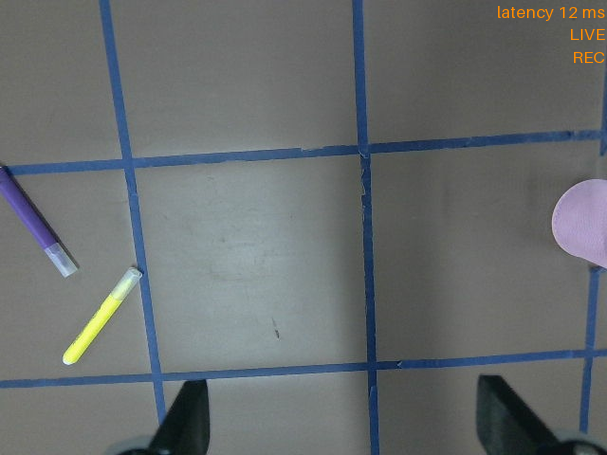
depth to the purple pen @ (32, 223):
45.3 cm
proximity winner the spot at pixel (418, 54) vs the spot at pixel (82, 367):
the spot at pixel (418, 54)
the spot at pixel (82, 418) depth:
50.7 cm
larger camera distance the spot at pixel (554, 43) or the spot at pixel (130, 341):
the spot at pixel (130, 341)
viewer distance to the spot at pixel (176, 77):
42.9 cm
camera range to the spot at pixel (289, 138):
44.1 cm
